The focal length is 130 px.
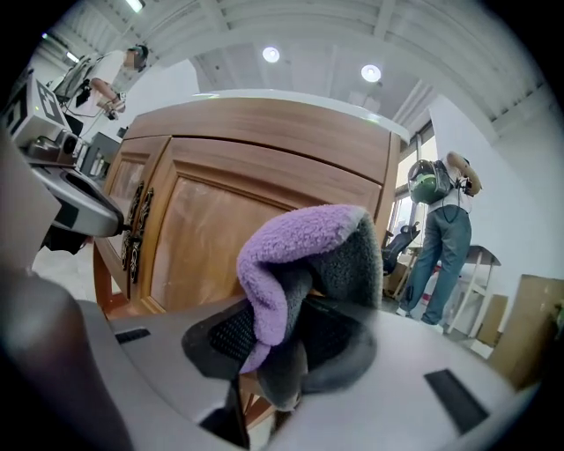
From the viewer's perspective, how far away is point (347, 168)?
0.10m

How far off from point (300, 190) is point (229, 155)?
8.1 cm

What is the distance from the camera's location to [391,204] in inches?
3.74

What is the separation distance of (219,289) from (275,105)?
0.21m

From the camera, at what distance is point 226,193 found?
124 mm

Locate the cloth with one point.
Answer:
[300, 256]

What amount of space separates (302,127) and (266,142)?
39mm

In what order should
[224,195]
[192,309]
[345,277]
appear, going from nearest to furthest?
[192,309], [345,277], [224,195]

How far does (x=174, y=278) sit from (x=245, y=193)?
0.429 feet

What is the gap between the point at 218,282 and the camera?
11.8 cm

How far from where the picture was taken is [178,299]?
0.12 meters

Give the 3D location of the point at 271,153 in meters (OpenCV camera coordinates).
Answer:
(-0.008, -0.068, 0.114)

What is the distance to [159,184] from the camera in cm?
13.1

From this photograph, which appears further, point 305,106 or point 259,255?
point 305,106

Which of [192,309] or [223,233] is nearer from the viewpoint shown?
[192,309]

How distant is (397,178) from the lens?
0.10 m

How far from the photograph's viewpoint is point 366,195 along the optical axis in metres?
0.10

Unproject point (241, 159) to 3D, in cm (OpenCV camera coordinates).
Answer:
(-3.8, -6.5, 11.8)

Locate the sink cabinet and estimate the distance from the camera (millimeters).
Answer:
[247, 175], 116 millimeters
